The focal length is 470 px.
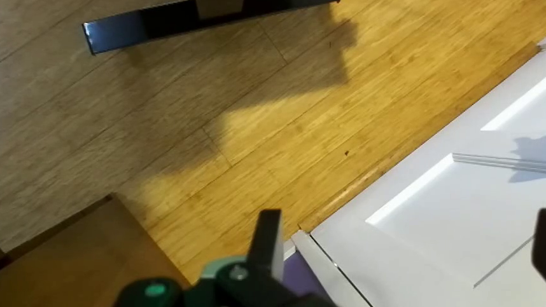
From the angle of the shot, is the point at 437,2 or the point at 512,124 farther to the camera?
the point at 437,2

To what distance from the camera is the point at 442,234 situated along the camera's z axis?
85.3cm

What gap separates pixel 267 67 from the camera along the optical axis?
130.3 cm

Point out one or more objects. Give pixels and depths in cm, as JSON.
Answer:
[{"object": "door", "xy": [419, 199], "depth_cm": 107.3}]

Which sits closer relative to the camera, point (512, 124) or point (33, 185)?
point (512, 124)

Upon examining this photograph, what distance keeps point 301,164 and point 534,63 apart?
746 mm

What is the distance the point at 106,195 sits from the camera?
126.8cm

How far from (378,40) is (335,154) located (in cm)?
35.1

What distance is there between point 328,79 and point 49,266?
2.831ft

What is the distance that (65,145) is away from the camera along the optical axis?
4.101 feet

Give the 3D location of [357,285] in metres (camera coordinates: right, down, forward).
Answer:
(0.164, 0.258, 0.885)

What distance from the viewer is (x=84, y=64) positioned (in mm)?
1245

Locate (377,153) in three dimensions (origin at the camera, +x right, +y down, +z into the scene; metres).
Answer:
(0.308, 0.000, 1.355)

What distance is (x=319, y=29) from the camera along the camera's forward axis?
51.73 inches

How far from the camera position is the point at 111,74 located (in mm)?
1254

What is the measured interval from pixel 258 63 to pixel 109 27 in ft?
1.228

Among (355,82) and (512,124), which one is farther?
(355,82)

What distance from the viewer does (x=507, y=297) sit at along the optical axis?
0.579 m
